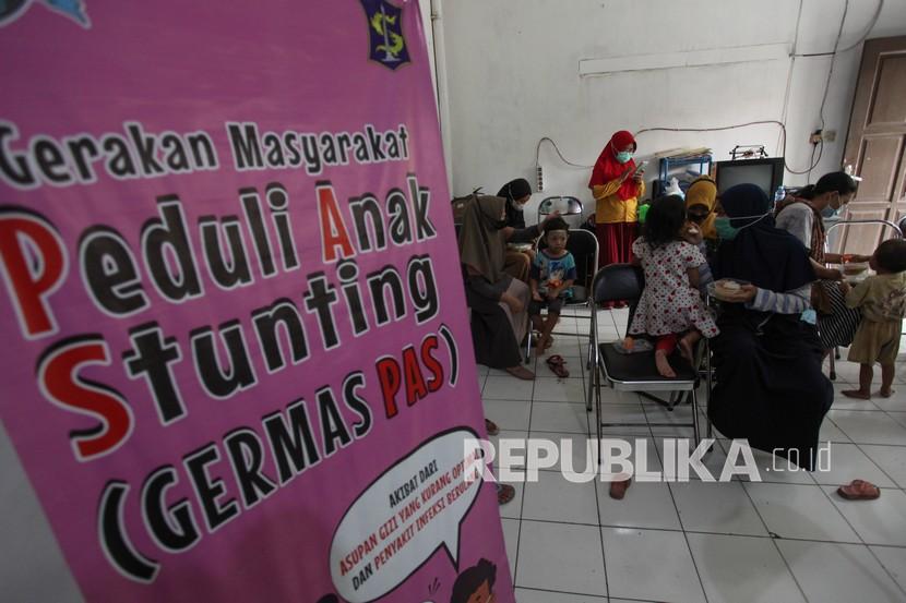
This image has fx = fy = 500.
Measured across, the woman in brown hijab at pixel [495, 284] comes to 0.37m.
Measured across, the woman wearing face mask at pixel [765, 335] comes to 0.46m.
Based on the photo, the length of the television monitor at pixel [751, 173] is estimated at 0.53m.
